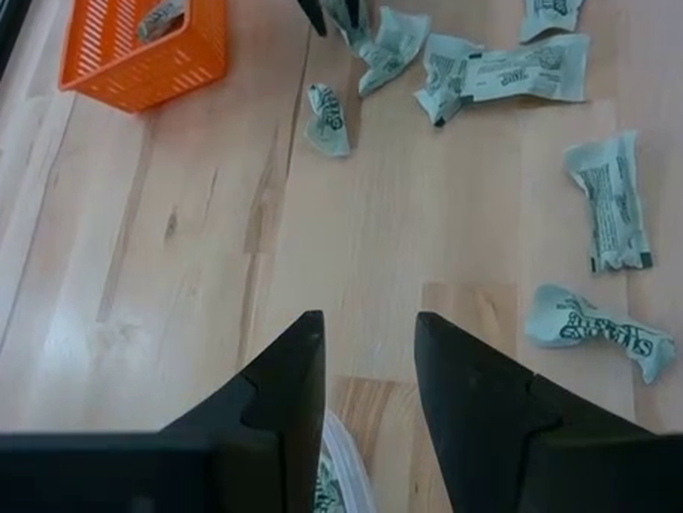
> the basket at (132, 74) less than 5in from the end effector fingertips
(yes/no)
no
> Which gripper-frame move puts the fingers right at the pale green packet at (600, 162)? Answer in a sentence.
To bring the fingertips to the pale green packet at (600, 162), the gripper must move 4.4in to the right, 0.7in up and 4.8in forward.
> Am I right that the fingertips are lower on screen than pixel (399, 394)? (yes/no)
No.
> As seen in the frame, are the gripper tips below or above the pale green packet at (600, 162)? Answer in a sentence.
In the frame, the gripper tips are below the pale green packet at (600, 162).
